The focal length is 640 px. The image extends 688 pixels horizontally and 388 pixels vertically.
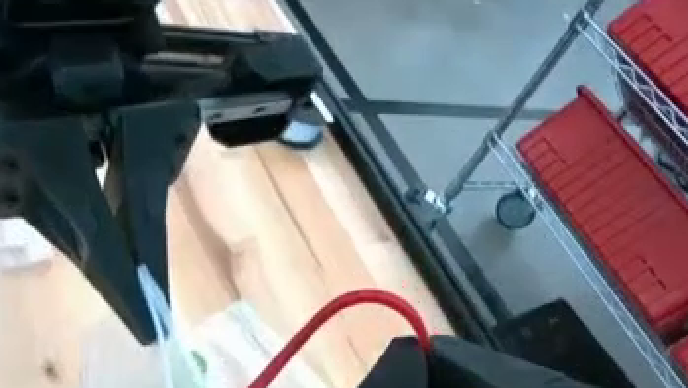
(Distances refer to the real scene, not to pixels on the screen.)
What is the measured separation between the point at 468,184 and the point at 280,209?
125.0 centimetres

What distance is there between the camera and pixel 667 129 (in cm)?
123.8

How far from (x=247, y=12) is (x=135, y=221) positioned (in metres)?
0.582

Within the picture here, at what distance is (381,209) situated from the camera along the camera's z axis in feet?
2.041

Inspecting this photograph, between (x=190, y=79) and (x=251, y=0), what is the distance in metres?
0.568

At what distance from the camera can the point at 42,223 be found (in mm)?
234

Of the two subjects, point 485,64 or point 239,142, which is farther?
point 485,64

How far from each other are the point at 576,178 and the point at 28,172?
1375 millimetres

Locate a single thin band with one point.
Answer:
(292, 347)

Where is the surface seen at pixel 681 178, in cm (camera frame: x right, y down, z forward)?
(69.7, -3.2, 130.7)

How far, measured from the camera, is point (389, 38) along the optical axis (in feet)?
8.642

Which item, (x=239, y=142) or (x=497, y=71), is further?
(x=497, y=71)

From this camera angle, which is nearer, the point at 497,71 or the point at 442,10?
the point at 497,71

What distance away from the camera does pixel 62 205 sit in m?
0.208

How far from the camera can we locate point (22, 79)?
0.706 ft

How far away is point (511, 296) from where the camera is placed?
1.767 meters

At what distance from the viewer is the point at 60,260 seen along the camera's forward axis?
435 mm

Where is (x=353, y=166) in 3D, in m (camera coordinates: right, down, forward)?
(0.010, -0.027, 0.653)
